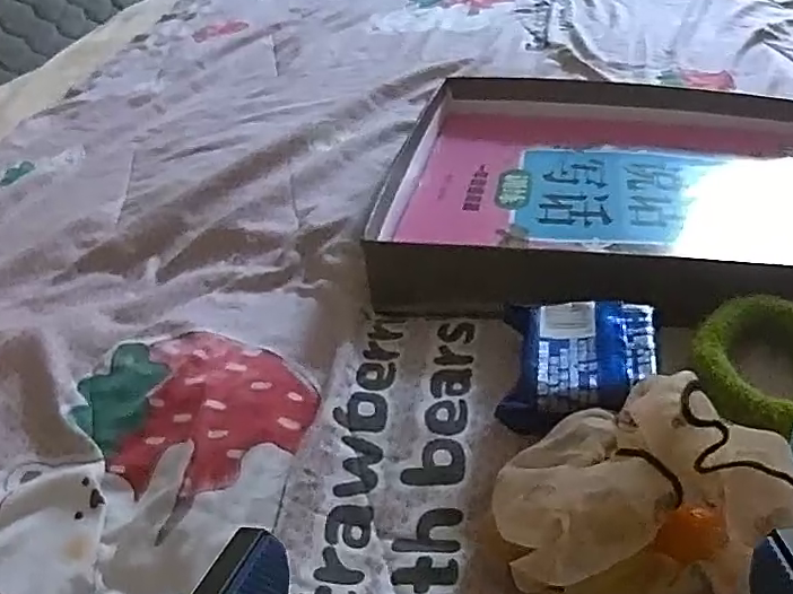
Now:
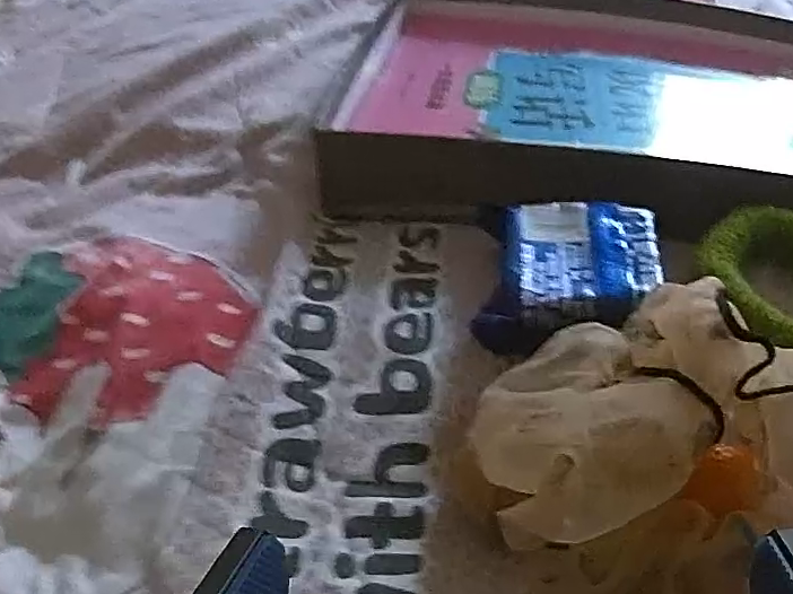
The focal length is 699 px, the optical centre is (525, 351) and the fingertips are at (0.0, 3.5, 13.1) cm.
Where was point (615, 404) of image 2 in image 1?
[598, 478]
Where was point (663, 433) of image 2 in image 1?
[632, 500]
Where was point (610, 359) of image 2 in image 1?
[602, 441]
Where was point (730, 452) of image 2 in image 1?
[699, 512]
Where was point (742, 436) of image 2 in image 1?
[707, 500]
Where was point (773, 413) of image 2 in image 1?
[729, 482]
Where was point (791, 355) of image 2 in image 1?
[746, 434]
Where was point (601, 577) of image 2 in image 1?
out of view
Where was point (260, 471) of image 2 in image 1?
[323, 531]
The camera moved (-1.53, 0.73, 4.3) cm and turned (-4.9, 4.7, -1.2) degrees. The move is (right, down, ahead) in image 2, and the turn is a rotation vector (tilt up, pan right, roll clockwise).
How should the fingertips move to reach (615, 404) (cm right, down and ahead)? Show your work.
Match in image 1: (598, 478)
Lens distortion: small
Corrected for the turn = (598, 478) rotated by (4.9, -4.7, 1.2) degrees = (538, 417)
Disparity in x = 538 - 615 = -77 px
Pixels from centre = 538 - 525 = 13 px
Depth = (focal length * move right - pixels from centre * move ahead) / disparity = (699 * (-1.53) - 13 * 4.3) / (-77) = (-1069.47 - 55.9) / (-77) = -1125.37 / (-77) = 14.6 cm
Right of the camera = (x - centre x) * depth / focal length = (615 - 525) * 14.6 / 699 = 1.9 cm
Down from the camera = (y - centre y) * depth / focal length = (404 - 351) * 14.6 / 699 = 1.1 cm
Offset = (right, down, depth) - fingertips = (1.9, 1.1, 14.6) - (0.0, 3.5, 13.1) = (1.9, -2.4, 1.5) cm
Between the fingers? no
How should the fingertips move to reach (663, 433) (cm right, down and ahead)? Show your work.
Match in image 1: (632, 500)
Lens distortion: small
Corrected for the turn = (632, 500) rotated by (4.9, -4.7, 1.2) degrees = (570, 439)
Disparity in x = 570 - 663 = -93 px
Pixels from centre = 570 - 525 = 45 px
Depth = (focal length * move right - pixels from centre * move ahead) / disparity = (699 * (-1.53) - 45 * 4.3) / (-93) = (-1069.47 - 193.5) / (-93) = -1262.97 / (-93) = 13.6 cm
Right of the camera = (x - centre x) * depth / focal length = (663 - 525) * 13.6 / 699 = 2.7 cm
Down from the camera = (y - centre y) * depth / focal length = (433 - 351) * 13.6 / 699 = 1.6 cm
Offset = (right, down, depth) - fingertips = (2.7, 1.6, 13.6) - (0.0, 3.5, 13.1) = (2.7, -1.9, 0.5) cm
Between the fingers? maybe
